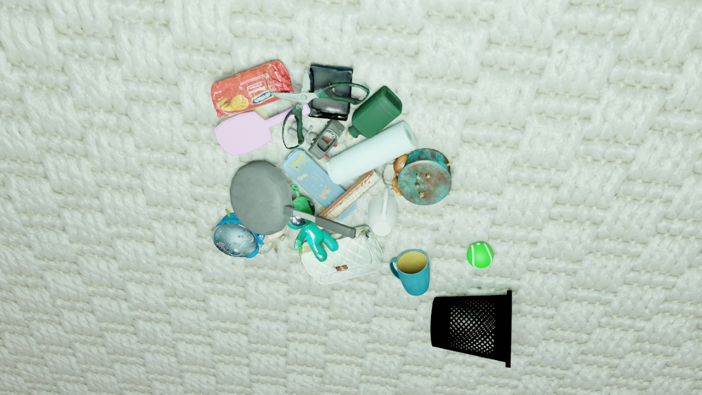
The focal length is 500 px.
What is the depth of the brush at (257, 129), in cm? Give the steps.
Opposite edges: (215, 137), (290, 109)
Physical size across the line of sight ≈ 17.4 cm
Apparent size = √((290 − 215)² + (137 − 109)²) = 80 px
Distance = focal length × physical size ÷ apparent size = 500 × 17.4 ÷ 80 = 108.8 cm
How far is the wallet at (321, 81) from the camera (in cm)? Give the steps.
Opposite edges: (330, 65), (330, 119)
Physical size across the line of sight ≈ 11.2 cm
Apparent size = 119 − 65 = 54 px
Distance = focal length × physical size ÷ apparent size = 500 × 11.2 ÷ 54 = 103.7 cm
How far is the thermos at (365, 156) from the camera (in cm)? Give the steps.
Opposite edges: (327, 173), (413, 132)
Physical size across the line of sight ≈ 20.8 cm
Apparent size = √((413 − 327)² + (173 − 132)²) = 95 px
Distance = focal length × physical size ÷ apparent size = 500 × 20.8 ÷ 95 = 109.5 cm
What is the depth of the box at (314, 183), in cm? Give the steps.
Opposite edges: (287, 155), (349, 214)
Physical size across the line of sight ≈ 19.8 cm
Apparent size = √((349 − 287)² + (214 − 155)²) = 86 px
Distance = focal length × physical size ÷ apparent size = 500 × 19.8 ÷ 86 = 115.1 cm
